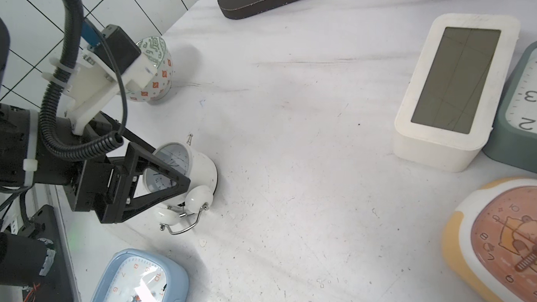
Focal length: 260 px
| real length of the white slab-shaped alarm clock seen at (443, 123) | 5.9 inches |
